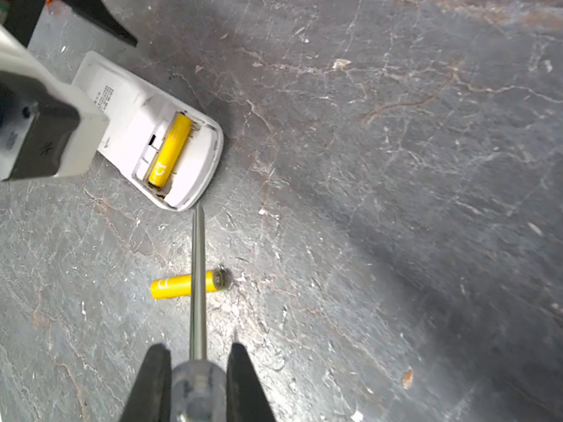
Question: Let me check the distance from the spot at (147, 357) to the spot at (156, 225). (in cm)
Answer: Around 14.5 centimetres, point to point.

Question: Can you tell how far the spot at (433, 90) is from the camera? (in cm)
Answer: It's about 16.6 centimetres away.

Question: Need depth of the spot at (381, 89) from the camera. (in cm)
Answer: Looks like 17.3 centimetres.

